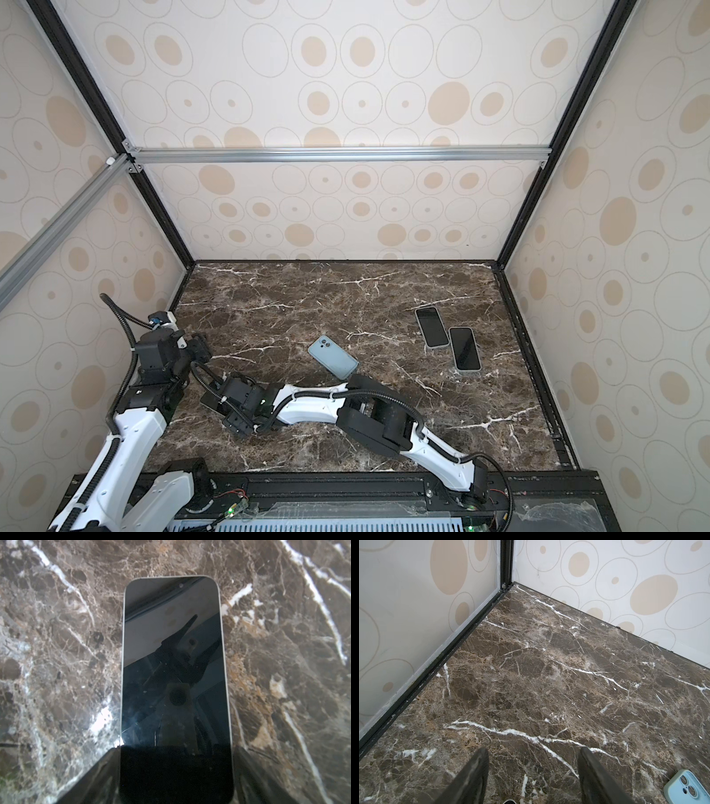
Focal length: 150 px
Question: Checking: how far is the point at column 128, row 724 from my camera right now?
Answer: 3.8 inches

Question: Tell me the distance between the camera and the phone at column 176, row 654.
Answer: 4.1 inches

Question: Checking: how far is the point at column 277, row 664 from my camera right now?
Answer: 4.3 inches

